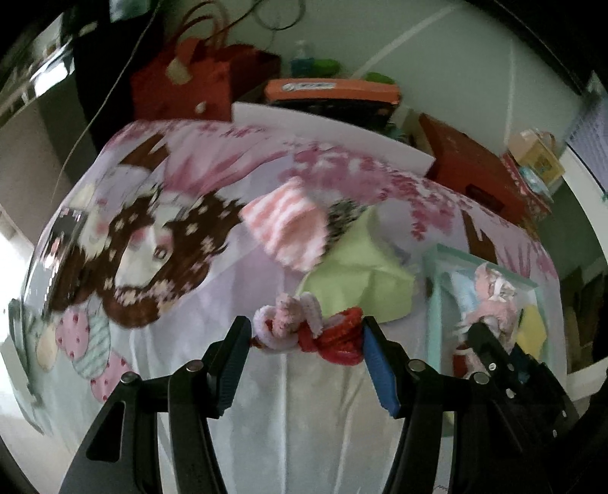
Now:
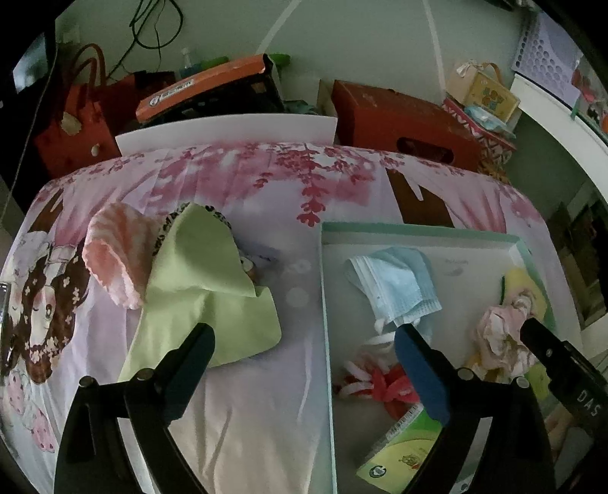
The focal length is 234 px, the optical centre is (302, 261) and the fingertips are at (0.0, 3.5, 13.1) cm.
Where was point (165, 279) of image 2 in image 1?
[349, 256]
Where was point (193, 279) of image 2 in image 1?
[376, 261]
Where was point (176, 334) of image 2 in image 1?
[348, 298]
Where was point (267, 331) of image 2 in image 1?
[404, 306]
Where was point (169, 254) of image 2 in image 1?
[362, 239]
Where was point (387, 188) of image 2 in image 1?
[461, 225]
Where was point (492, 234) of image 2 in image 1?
[521, 277]
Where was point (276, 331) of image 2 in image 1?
[408, 308]
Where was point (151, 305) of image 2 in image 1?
[318, 272]
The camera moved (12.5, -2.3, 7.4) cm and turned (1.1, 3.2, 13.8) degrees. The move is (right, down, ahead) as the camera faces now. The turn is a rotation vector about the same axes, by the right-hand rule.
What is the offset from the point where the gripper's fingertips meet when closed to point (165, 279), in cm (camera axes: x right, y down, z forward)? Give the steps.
Match in image 1: (349, 256)
Lens distortion: too large to triangulate
Estimated depth ≈ 14.2 cm
Right of the camera ≈ -9.6 cm
Down from the camera ≈ 1.3 cm
Offset = (right, down, depth) - fingertips = (-9.6, 1.3, 14.2) - (0.0, 3.5, 13.1) = (-9.6, -2.2, 1.1) cm
Between the fingers? no
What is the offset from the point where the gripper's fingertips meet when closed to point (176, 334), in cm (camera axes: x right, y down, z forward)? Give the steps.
Match in image 1: (348, 298)
Lens distortion: too large to triangulate
Estimated depth ≈ 14.1 cm
Right of the camera ≈ -8.9 cm
Down from the camera ≈ 5.1 cm
Offset = (right, down, depth) - fingertips = (-8.9, 5.1, 14.1) - (0.0, 3.5, 13.1) = (-8.9, 1.6, 1.0) cm
Between the fingers? no
